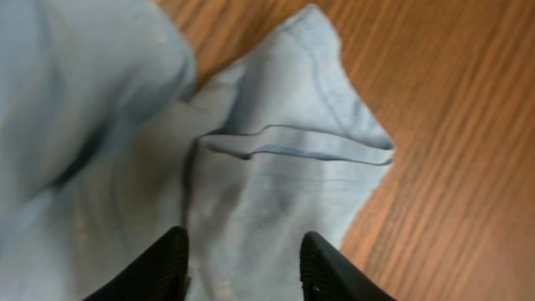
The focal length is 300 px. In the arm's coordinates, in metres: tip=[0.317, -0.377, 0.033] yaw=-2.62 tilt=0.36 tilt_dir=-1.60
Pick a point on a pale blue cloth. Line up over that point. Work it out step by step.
Pale blue cloth: at (121, 158)
Going straight down, the gripper lands at: (231, 208)
Error right in the image ~ -0.044 m
Error up in the image ~ 0.022 m
Image right, in the arm's axes = (cos(yaw), sin(yaw)) = (cos(-2.62), sin(-2.62)) = (-0.867, -0.498)
Image up, in the arm's axes = (-sin(yaw), cos(yaw)) = (0.498, -0.867)
Move = error right * image right + error up * image up = -0.044 * (-0.867, -0.498) + 0.022 * (0.498, -0.867) = (0.049, 0.003) m
Target = tip + move = (0.317, -0.377) + (0.049, 0.003) = (0.366, -0.374) m
Distance to move = sqrt(0.049**2 + 0.003**2) = 0.049 m
Lined up before the move (within 0.02 m)? 0.049 >= 0.02, so no
